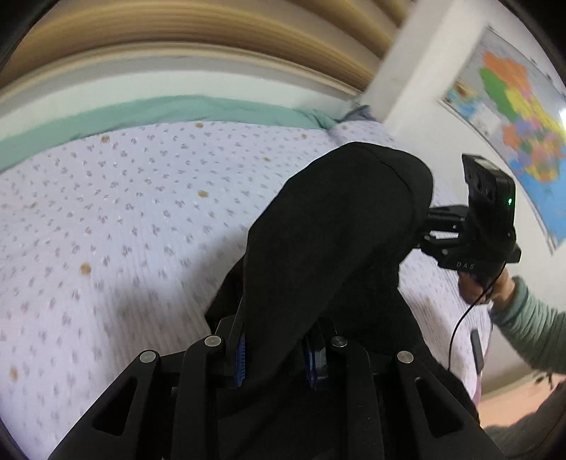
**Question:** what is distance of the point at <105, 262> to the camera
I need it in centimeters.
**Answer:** approx. 22.8 cm

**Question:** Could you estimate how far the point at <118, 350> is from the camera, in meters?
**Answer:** approx. 0.179 m

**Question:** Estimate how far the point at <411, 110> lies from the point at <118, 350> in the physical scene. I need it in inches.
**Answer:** approx. 44.2 in

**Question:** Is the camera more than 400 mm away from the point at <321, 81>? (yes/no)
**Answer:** yes

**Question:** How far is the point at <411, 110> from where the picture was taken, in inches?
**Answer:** approx. 26.7 in

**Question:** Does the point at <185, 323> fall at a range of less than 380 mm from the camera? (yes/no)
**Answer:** yes

